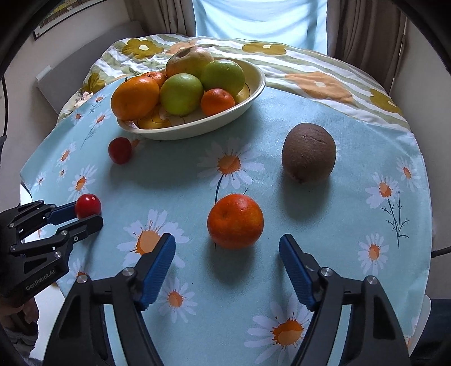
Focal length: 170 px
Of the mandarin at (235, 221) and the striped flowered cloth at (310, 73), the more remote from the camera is the striped flowered cloth.
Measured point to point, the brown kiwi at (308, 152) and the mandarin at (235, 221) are 7.7cm apart.
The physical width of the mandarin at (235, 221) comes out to 3.7cm.
